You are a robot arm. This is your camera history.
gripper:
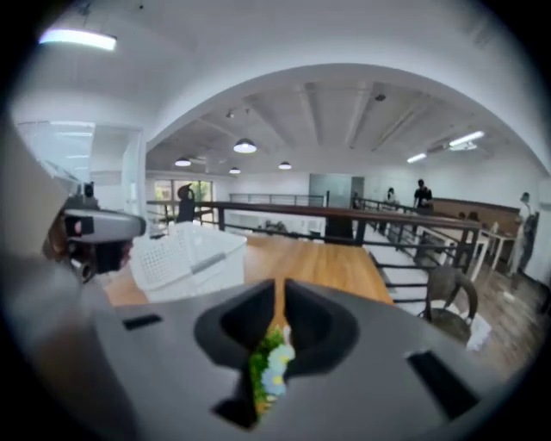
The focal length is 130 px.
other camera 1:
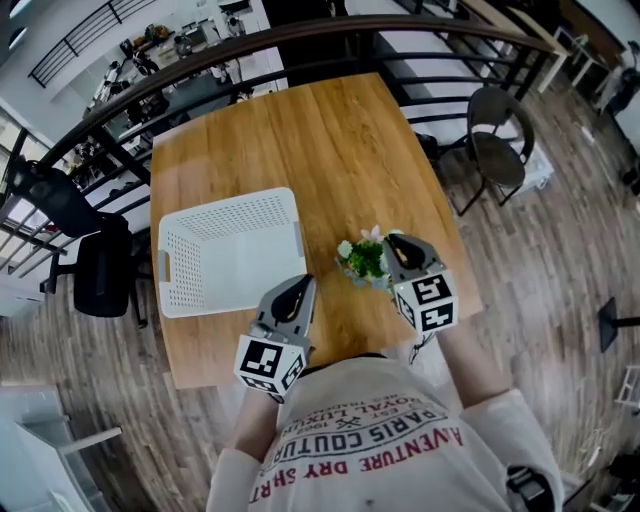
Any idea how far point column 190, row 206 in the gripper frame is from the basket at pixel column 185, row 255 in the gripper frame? approximately 0.785 metres
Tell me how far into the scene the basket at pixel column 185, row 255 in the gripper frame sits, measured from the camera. approximately 0.467 metres
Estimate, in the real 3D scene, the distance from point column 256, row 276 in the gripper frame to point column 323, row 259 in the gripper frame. approximately 0.346 metres
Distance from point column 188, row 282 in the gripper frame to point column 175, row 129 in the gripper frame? approximately 2.453 metres
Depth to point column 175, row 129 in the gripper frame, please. approximately 1.486 metres
